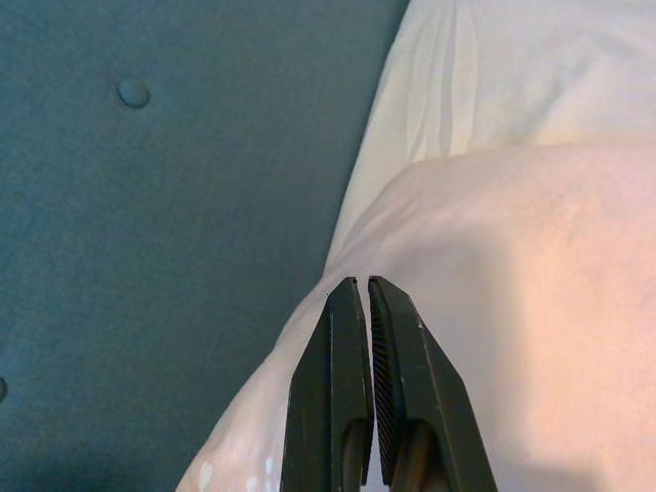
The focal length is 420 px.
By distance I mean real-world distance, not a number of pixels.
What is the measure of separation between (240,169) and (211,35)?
4.33 inches

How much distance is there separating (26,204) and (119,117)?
0.082 metres

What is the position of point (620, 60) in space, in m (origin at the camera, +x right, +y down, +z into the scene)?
(0.237, -0.145, 0.337)

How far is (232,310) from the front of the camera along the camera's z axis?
1.122 feet

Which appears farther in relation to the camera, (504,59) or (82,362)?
(504,59)

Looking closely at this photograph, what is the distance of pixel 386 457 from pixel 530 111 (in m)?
0.349

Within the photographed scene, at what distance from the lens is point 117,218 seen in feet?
0.910

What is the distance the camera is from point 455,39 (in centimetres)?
44.7

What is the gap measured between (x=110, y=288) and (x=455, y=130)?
0.311 m

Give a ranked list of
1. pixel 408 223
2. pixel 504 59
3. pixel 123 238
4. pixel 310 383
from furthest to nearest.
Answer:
1. pixel 504 59
2. pixel 123 238
3. pixel 408 223
4. pixel 310 383

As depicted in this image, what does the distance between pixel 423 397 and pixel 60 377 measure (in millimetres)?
260

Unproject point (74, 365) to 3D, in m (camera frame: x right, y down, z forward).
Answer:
(-0.156, 0.077, 0.257)

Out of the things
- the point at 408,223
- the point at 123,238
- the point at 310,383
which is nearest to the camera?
the point at 310,383

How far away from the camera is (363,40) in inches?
20.13

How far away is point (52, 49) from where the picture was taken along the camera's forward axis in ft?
0.839

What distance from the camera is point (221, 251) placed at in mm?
337

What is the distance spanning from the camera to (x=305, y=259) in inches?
16.20

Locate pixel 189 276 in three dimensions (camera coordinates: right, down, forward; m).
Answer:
(-0.104, 0.027, 0.314)

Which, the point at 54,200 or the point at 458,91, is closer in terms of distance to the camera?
the point at 54,200

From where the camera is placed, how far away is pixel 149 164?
295 mm

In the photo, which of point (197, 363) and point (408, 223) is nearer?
point (408, 223)

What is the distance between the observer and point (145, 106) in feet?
0.971

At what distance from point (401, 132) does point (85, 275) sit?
0.310 metres
